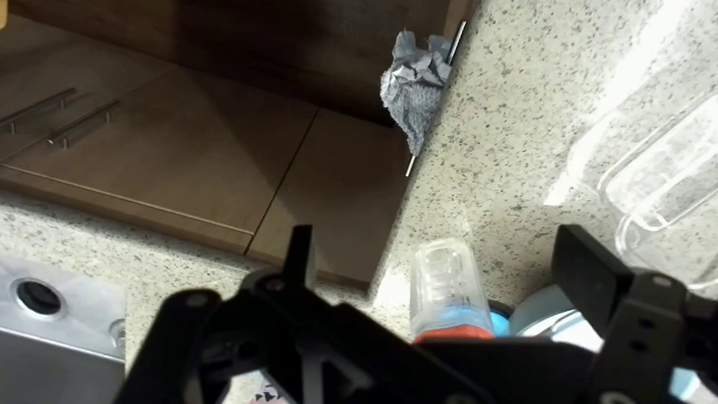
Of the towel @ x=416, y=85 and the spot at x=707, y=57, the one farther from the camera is the towel @ x=416, y=85.
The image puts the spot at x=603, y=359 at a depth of 8.0 centimetres.
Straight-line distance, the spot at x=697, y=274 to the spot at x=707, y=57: 26.4 centimetres.
